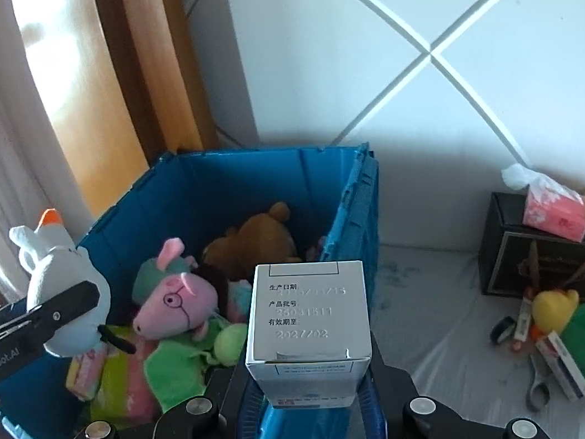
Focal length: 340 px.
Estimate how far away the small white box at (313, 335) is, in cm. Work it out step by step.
Real size ≈ 3.3 cm
Opposite edges: (247, 337), (370, 334)
Apparent size = √((370 − 247)² + (337 − 334)²) = 123 px
Depth = focal length × real size / apparent size = 340 × 3.3 / 123 = 9.1 cm
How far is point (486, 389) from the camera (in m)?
0.480
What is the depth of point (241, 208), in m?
0.663
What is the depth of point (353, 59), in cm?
53.5
